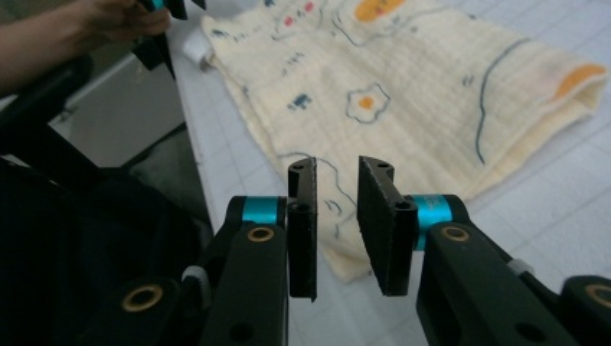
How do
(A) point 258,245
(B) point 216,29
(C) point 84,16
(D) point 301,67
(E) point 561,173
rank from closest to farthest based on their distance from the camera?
(A) point 258,245 < (E) point 561,173 < (D) point 301,67 < (B) point 216,29 < (C) point 84,16

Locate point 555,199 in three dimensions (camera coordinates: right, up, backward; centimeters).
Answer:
(9.4, -1.0, -11.6)

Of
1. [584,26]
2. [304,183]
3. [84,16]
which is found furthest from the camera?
[84,16]

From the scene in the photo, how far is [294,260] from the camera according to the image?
0.246ft

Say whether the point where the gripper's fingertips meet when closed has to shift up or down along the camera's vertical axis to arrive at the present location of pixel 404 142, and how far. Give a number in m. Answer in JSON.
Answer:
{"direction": "up", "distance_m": 0.022}

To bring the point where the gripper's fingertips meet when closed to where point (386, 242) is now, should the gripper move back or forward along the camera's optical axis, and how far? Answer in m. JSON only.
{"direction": "back", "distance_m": 0.038}

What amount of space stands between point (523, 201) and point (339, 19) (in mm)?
187

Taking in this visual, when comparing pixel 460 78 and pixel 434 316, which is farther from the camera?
pixel 460 78

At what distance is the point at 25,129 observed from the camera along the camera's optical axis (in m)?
0.38

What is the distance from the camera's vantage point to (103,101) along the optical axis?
84.22 inches

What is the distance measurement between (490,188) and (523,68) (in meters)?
0.07

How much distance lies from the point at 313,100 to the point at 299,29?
3.78 inches

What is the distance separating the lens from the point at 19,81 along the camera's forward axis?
0.37m

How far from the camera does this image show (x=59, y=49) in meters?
0.37

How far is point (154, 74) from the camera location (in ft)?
6.53

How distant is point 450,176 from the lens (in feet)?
0.46

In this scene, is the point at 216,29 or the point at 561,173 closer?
the point at 561,173

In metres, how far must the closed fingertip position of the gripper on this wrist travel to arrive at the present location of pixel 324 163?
0.06

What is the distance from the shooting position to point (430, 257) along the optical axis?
0.06m

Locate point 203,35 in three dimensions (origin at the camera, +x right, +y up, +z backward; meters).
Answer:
(-0.097, 0.132, -0.299)

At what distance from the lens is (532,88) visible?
145 mm

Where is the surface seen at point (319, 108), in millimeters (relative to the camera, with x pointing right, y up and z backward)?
(9, 41, -202)

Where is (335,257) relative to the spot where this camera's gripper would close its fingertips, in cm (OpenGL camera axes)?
(0.5, -3.2, -2.9)

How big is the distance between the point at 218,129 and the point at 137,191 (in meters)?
0.16

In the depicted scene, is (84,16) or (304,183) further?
(84,16)

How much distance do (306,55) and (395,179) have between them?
13.8 centimetres

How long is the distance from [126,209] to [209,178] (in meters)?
0.16
